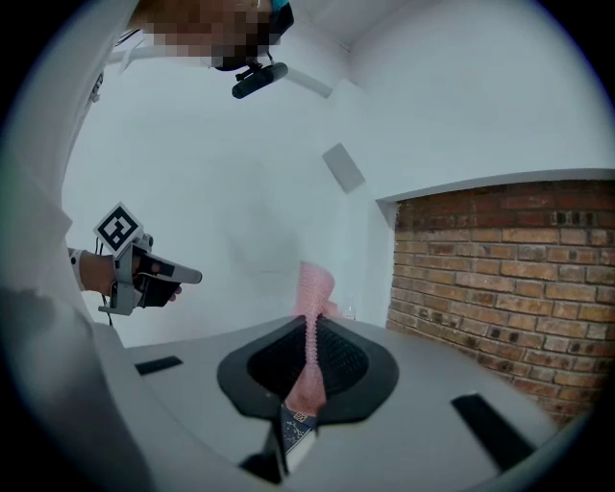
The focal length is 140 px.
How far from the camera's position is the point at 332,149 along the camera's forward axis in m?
0.603

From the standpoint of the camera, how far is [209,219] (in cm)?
45.7

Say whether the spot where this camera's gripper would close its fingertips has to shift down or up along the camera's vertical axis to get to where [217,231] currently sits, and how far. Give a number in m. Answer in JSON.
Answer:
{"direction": "up", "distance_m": 0.095}

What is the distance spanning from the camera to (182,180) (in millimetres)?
402

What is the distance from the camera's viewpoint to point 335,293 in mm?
712

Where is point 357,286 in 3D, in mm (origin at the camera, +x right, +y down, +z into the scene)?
(216, 200, 630)

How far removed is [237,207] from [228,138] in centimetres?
29.8

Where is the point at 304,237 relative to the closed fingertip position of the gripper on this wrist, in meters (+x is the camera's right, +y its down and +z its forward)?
(-0.020, -0.075, 0.526)

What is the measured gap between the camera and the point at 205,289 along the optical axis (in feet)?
1.449

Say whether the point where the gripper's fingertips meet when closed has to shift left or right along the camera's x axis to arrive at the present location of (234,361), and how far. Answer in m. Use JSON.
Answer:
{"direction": "left", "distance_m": 0.024}

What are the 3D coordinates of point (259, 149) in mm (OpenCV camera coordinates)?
(-213, -395, 537)

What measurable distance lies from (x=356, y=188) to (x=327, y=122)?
415mm

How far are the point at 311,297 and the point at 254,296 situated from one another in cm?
50.2

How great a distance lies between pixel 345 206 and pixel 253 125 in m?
0.589

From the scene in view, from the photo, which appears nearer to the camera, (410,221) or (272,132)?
(272,132)

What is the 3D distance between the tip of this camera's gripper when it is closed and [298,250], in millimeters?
515

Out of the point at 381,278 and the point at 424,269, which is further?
the point at 381,278

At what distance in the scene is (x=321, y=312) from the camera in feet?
0.330

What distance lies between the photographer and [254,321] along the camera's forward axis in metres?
0.520

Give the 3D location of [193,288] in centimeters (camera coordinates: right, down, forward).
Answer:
(-41.2, 16.2, 42.2)

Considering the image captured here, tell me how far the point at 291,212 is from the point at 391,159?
500 mm

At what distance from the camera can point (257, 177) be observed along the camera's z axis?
1.759 feet

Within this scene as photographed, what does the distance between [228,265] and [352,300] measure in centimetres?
49.9

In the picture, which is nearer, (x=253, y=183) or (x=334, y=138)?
(x=253, y=183)

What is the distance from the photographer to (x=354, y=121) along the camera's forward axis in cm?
62.3
